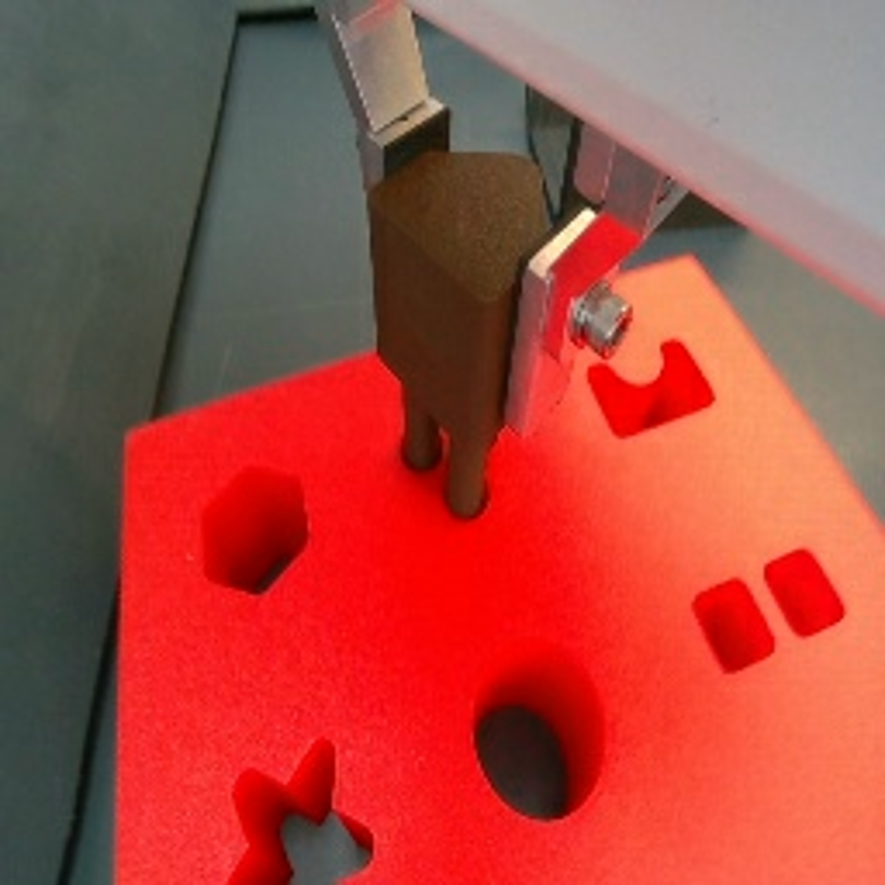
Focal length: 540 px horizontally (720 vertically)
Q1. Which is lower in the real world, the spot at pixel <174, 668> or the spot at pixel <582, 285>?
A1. spot at pixel <174, 668>

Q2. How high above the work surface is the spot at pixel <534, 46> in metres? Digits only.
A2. 0.162

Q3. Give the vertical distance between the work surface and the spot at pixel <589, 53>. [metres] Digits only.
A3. 0.164

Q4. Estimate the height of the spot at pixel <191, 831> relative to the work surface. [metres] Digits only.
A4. 0.048

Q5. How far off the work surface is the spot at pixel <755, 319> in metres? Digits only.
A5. 0.000

